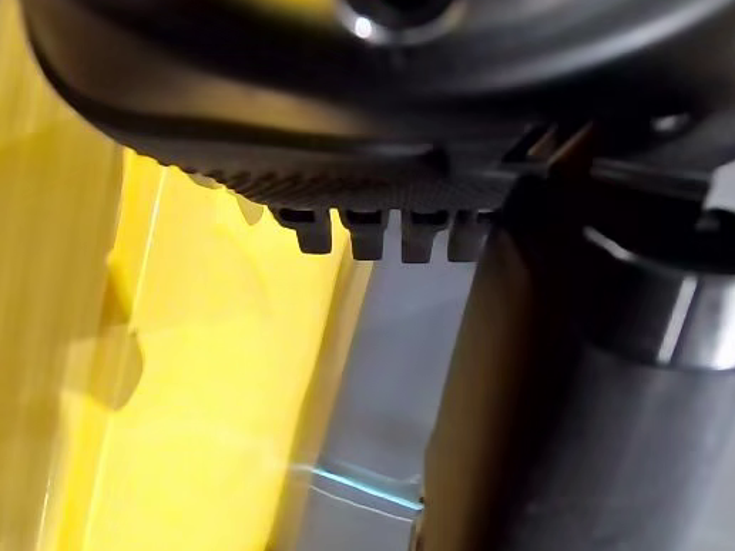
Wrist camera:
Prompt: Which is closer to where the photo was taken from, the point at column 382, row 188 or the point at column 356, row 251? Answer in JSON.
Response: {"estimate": "point at column 382, row 188"}

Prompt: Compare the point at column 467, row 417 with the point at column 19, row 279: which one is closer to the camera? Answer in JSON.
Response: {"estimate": "point at column 467, row 417"}

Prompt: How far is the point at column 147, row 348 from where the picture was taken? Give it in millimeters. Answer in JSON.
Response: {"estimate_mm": 154}

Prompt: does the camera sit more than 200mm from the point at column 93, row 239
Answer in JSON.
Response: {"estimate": false}

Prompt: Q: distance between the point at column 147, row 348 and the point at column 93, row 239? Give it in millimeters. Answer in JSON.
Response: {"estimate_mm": 44}

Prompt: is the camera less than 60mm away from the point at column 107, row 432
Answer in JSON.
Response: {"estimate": false}

